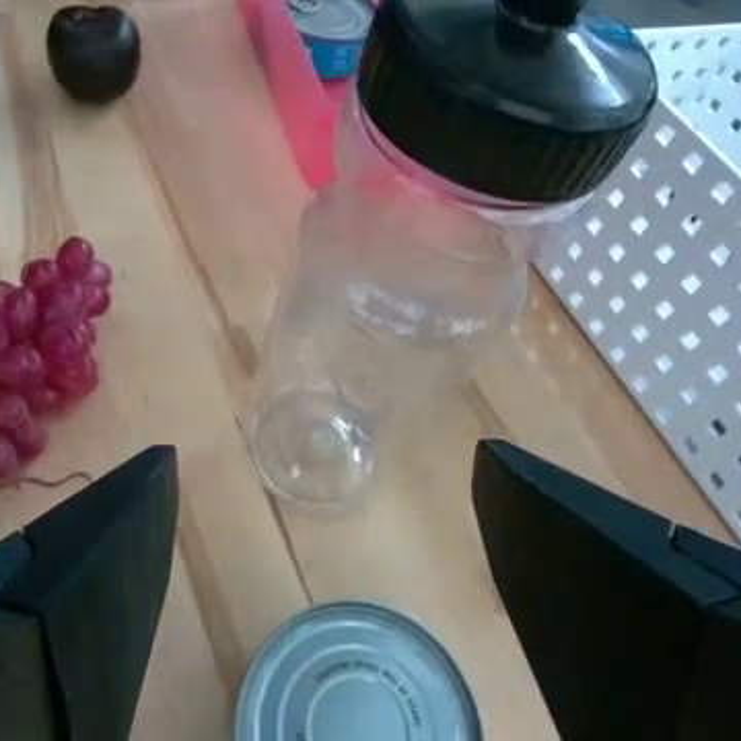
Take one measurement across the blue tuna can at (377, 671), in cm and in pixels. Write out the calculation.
True size ≈ 7.4 cm
Opposite edges: (248, 671), (457, 671)
Size in pixels = 457 - 248 = 209 px
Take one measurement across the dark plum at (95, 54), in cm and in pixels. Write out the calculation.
True size ≈ 5.4 cm
Opposite edges: (48, 54), (140, 54)
Size in pixels = 140 - 48 = 92 px
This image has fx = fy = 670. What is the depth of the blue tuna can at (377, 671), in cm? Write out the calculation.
Distance = focal length * true size / size in pixels = 670 * 7.4 / 209 = 23.7 cm
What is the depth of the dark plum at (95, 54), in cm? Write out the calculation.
Distance = focal length * true size / size in pixels = 670 * 5.4 / 92 = 39.3 cm
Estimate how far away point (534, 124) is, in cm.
13.6
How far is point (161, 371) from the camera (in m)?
0.325
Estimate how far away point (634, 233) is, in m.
0.342
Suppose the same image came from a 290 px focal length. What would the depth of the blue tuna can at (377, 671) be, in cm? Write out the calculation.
Distance = focal length * true size / size in pixels = 290 * 7.4 / 209 = 10.3 cm
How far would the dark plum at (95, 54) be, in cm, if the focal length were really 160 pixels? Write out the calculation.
Distance = focal length * true size / size in pixels = 160 * 5.4 / 92 = 9.4 cm
